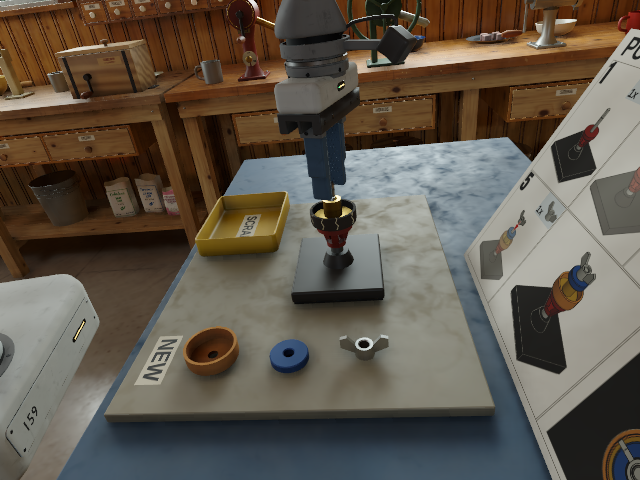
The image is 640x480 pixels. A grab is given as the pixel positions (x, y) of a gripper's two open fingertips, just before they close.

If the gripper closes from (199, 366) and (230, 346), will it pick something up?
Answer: No

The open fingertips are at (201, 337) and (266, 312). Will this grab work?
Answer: No

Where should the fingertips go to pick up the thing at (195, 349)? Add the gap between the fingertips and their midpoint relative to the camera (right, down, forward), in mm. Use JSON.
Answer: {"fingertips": [[176, 368], [248, 341]], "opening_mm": 77, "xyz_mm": [-113, 121, 462]}

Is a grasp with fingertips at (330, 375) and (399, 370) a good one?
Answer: No

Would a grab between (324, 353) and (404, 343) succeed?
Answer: Yes

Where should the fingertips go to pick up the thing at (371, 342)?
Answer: [[363, 336], [365, 364]]

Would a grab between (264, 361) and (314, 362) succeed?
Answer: Yes

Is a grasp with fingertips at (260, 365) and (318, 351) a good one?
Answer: Yes

